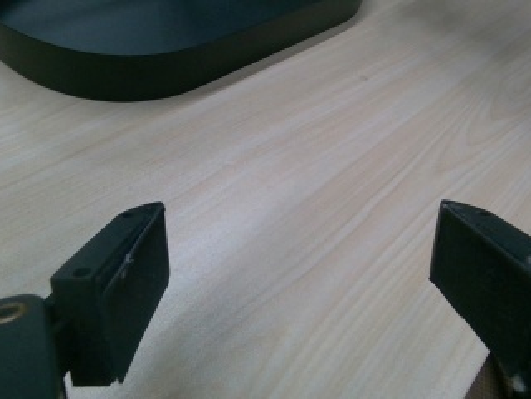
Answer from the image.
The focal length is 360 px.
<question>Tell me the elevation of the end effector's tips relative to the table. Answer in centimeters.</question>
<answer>5.0 centimeters</answer>
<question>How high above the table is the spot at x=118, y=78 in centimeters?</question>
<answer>1.5 centimeters</answer>
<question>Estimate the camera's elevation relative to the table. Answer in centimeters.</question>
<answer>14.3 centimeters</answer>
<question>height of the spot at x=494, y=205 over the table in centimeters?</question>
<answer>0.0 centimeters</answer>
